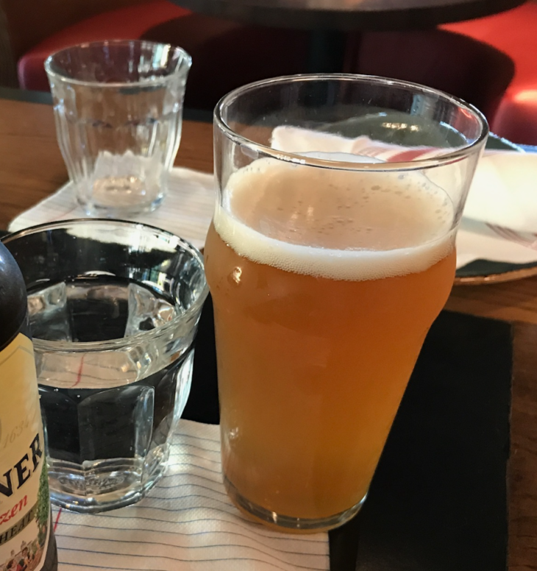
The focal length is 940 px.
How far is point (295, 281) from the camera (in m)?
0.293
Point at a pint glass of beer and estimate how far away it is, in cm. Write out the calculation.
Position in the image: (326, 277)
Edges: (282, 527), (363, 79)
Apparent span = sqrt((363 - 282)^2 + (527 - 79)^2) = 455 px
Actual span ≈ 15.2 cm
Distance from the camera = focal length * actual span / apparent span = 940 * 15.2 / 455 = 31.4 cm
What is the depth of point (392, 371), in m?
0.311
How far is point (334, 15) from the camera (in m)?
0.747
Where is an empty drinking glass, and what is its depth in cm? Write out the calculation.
Position in the image: (118, 121)
Edges: (118, 40), (118, 217)
Apparent span = 217 - 40 = 177 px
Actual span ≈ 10.3 cm
Distance from the camera = focal length * actual span / apparent span = 940 * 10.3 / 177 = 54.7 cm
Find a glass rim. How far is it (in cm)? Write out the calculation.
Position in the image: (348, 164)
Edges: (213, 113), (487, 133)
Apparent span = sqrt((487 - 213)^2 + (133 - 113)^2) = 275 px
Actual span ≈ 8.5 cm
Distance from the camera = focal length * actual span / apparent span = 940 * 8.5 / 275 = 29.1 cm
